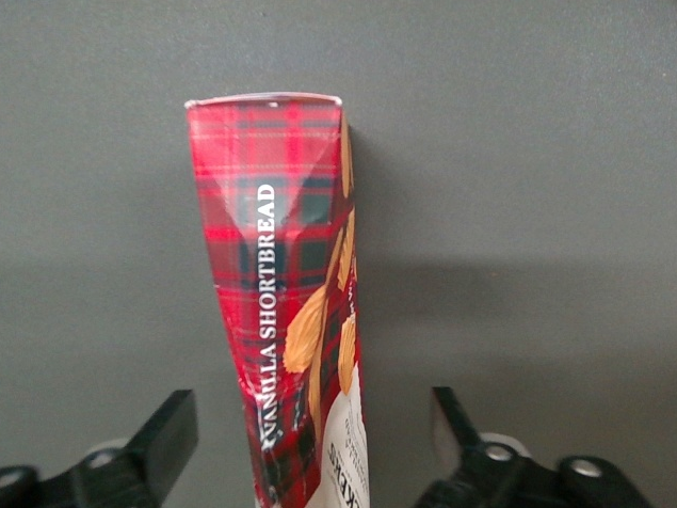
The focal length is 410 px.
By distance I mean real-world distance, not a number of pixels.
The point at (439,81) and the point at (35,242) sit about 22.1 centimetres from each other.
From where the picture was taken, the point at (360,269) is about 21.8 centimetres away.
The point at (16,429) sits 23.8 centimetres from the camera.
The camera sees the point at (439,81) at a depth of 19.9 centimetres.
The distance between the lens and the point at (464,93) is 20.0 centimetres.
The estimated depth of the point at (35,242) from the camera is 21.6 centimetres.
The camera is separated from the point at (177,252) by 21.6 centimetres.
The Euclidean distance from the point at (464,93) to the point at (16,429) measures 30.7 centimetres.
